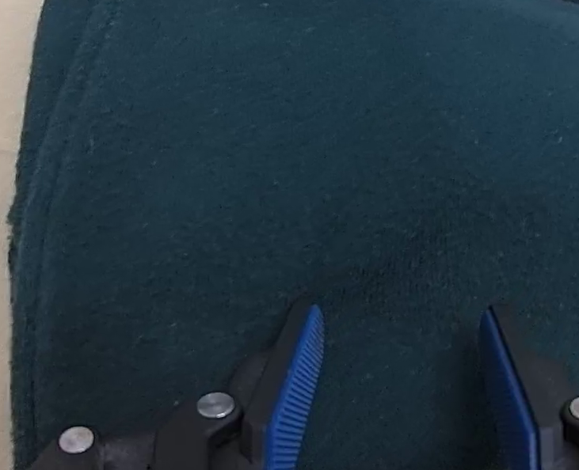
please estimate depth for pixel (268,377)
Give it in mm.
88 mm

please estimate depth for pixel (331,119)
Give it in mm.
143 mm

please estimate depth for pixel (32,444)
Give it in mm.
95 mm

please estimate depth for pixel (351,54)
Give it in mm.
158 mm

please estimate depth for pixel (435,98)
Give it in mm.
151 mm

